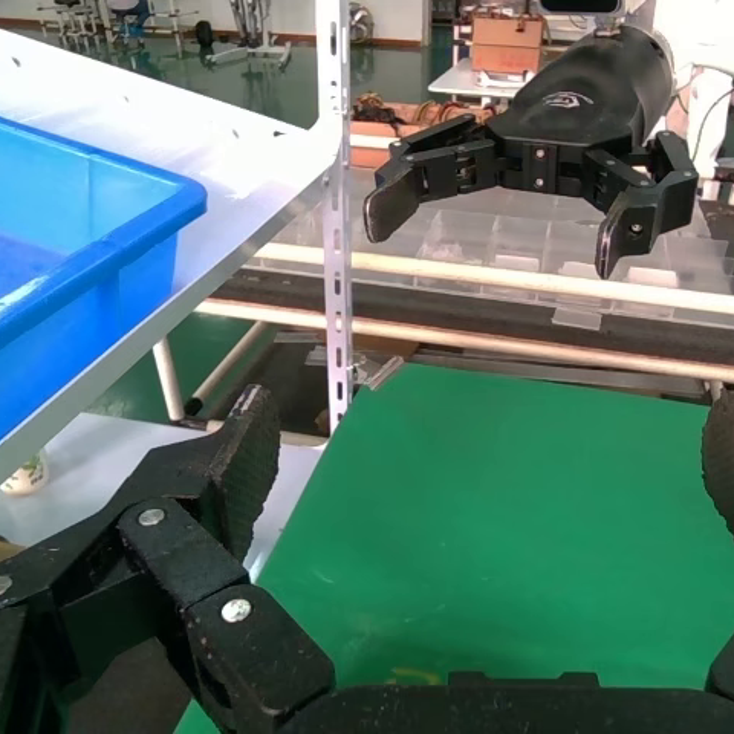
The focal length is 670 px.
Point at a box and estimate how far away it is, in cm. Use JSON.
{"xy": [508, 37], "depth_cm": 277.7}
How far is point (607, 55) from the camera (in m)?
0.357
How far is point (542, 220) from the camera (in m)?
1.120
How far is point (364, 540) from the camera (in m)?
0.563
